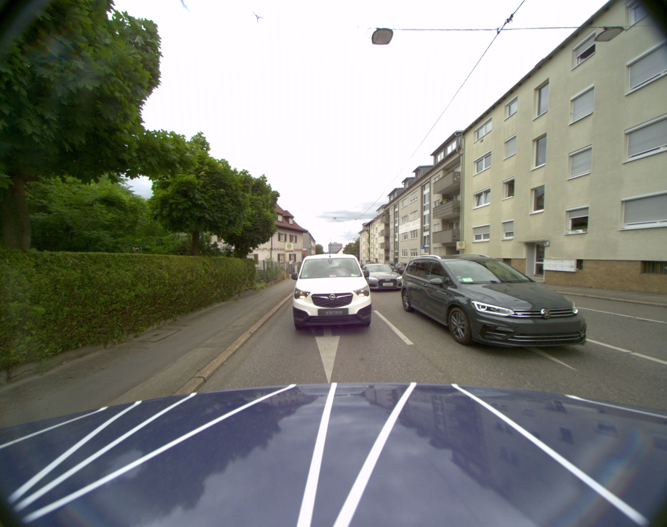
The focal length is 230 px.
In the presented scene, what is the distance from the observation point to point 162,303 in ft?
17.0

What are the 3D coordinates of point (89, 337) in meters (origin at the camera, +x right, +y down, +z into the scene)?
(-3.80, 1.11, 3.63)

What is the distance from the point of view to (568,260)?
12.6 m

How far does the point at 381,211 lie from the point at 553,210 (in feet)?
148

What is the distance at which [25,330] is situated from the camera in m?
2.82

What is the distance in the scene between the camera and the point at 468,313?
3.87 m

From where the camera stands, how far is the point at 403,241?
39476mm

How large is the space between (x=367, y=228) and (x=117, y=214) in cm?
6822

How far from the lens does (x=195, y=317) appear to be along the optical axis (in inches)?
264

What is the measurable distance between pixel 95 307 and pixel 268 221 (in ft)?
25.3

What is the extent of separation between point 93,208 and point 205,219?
6.03 metres

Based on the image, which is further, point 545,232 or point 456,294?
point 545,232

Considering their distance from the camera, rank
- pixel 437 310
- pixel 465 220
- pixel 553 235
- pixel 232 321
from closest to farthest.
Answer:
1. pixel 437 310
2. pixel 232 321
3. pixel 553 235
4. pixel 465 220

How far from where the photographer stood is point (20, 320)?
9.19ft

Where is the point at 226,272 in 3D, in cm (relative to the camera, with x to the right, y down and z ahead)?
(-389, 22, 839)

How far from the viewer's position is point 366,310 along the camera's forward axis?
4.87 metres

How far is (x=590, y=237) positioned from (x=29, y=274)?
18.6 metres

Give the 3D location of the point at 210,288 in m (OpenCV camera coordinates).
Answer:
(-3.83, 0.69, 7.20)

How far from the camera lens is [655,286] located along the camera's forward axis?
9344mm

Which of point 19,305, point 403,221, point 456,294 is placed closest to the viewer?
point 19,305

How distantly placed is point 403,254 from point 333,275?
112 feet

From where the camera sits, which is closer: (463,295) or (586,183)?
(463,295)

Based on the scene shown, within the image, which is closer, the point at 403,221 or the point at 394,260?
the point at 403,221
